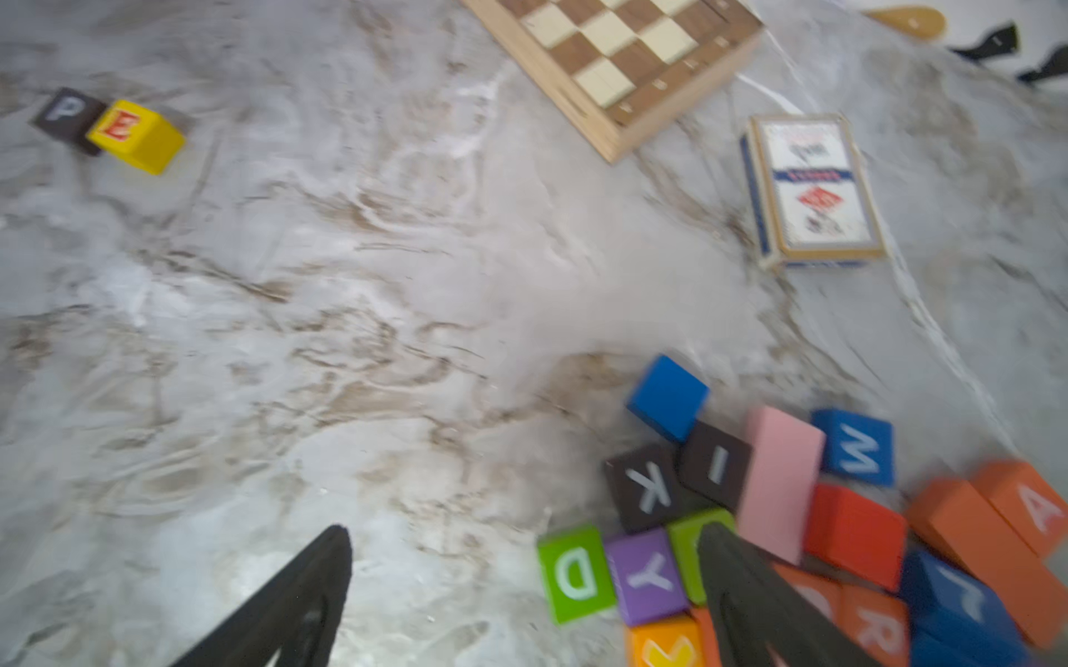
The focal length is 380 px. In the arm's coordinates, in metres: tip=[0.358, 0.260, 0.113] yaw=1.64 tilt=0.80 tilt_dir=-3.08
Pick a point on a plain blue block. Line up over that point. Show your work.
Plain blue block: pixel (665, 401)
Where the gripper would land: (527, 509)
Offset right in the picture ≈ 0.067 m
Offset up in the picture ≈ 0.047 m
Picture right, in the arm's axes = (cos(yaw), sin(yaw)) = (cos(1.64), sin(1.64)) = (-0.069, 0.998)
Picture up, in the arm's axes = (-sin(yaw), cos(yaw)) = (-0.998, -0.069)
Move = offset right × picture right + offset up × picture up = 0.067 × (-0.069, 0.998) + 0.047 × (-0.998, -0.069) = (-0.052, 0.064) m
New position = tip + move = (0.358, 0.260) + (-0.052, 0.064) = (0.306, 0.324) m
Length of the move = √((-0.052)² + 0.064²) = 0.082 m
Lined up before moving (within 0.02 m)? 0.082 ≥ 0.02, so no
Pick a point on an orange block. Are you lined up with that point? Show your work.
Orange block: pixel (954, 519)
Where the gripper would land: (527, 509)
Offset right in the picture ≈ 0.196 m
Offset up in the picture ≈ -0.003 m
Picture right, in the arm's axes = (cos(yaw), sin(yaw)) = (cos(1.64), sin(1.64)) = (-0.069, 0.998)
Picture up, in the arm's axes = (-sin(yaw), cos(yaw)) = (-0.998, -0.069)
Move = offset right × picture right + offset up × picture up = 0.196 × (-0.069, 0.998) + (-0.003) × (-0.998, -0.069) = (-0.011, 0.196) m
New position = tip + move = (0.358, 0.260) + (-0.011, 0.196) = (0.347, 0.456) m
Length of the move = √((-0.011)² + 0.196²) = 0.196 m
Lined up (within 0.02 m)? 0.196 ≥ 0.02, so no
